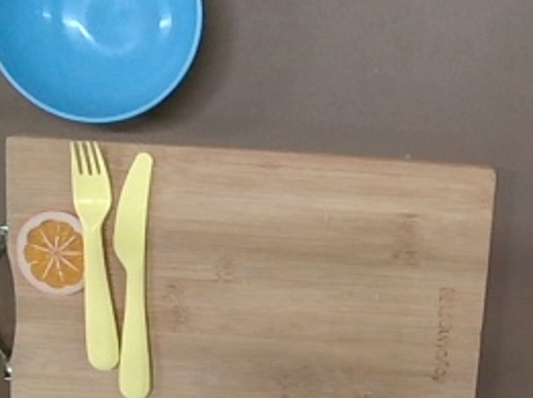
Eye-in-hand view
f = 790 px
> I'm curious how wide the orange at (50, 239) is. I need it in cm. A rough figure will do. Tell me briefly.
Around 5 centimetres, I'd say.
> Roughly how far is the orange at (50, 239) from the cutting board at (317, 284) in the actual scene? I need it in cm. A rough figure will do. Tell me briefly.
Somewhere around 18 centimetres.
